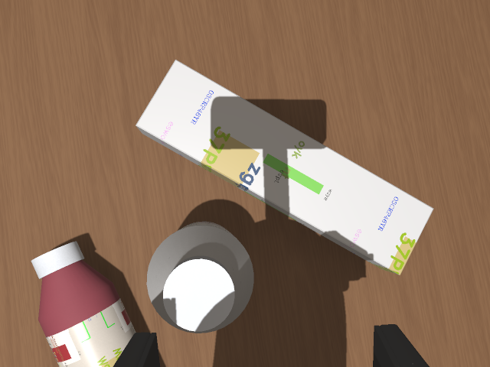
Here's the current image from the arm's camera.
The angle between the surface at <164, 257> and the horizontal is 61°.
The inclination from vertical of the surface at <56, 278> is 63°.
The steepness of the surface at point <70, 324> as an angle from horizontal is 1°.
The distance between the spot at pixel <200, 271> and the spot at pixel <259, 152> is 13 cm.
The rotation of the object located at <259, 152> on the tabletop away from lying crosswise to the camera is 29°.
